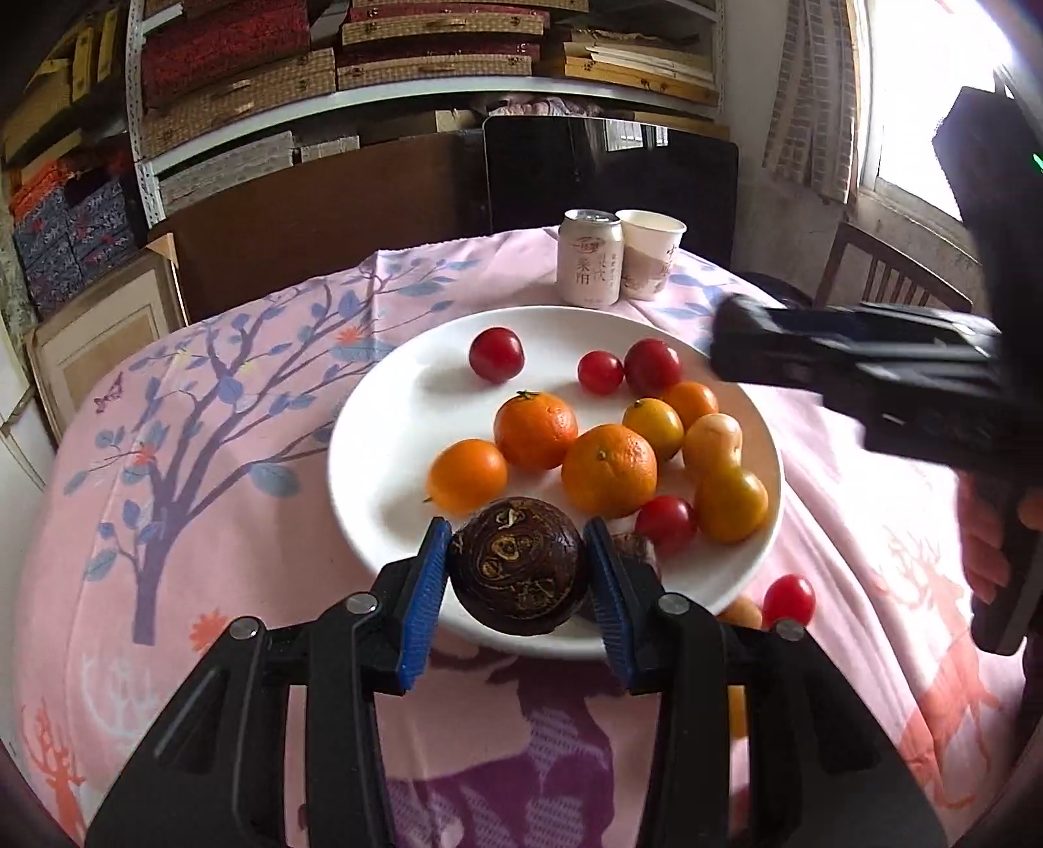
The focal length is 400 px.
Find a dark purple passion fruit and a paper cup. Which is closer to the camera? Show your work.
Dark purple passion fruit: at (519, 575), depth ≈ 10.1 cm
Paper cup: at (649, 255), depth ≈ 35.6 cm
Comparison: 10.1 < 35.6
Closer to the camera: dark purple passion fruit
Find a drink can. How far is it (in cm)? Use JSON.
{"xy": [588, 258], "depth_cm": 34.4}
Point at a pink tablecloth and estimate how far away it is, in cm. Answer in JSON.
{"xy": [196, 457], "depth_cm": 23.8}
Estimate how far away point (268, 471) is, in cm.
23.2
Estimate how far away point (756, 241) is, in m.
1.243
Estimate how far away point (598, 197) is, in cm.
101.9
